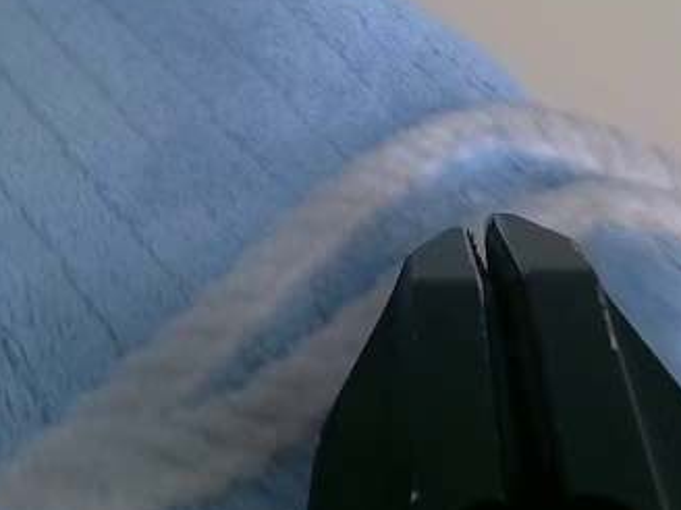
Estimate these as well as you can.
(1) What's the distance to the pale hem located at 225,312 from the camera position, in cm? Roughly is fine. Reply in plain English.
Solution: The distance between the lens and the pale hem located at 225,312 is 10 centimeters.
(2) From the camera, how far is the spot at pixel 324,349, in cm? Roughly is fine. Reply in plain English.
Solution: In this image, the depth of the spot at pixel 324,349 is roughly 10 centimeters.
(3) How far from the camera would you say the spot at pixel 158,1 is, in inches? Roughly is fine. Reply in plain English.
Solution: The distance between the lens and the spot at pixel 158,1 is 6 inches.
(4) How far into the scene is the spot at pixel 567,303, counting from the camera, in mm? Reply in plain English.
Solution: Looking through the camera, the spot at pixel 567,303 is about 72 millimeters away.
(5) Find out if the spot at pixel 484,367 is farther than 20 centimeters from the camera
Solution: nope
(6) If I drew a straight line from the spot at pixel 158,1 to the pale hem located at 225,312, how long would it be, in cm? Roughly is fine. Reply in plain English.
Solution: From the spot at pixel 158,1 to the pale hem located at 225,312 it is 7 centimeters.
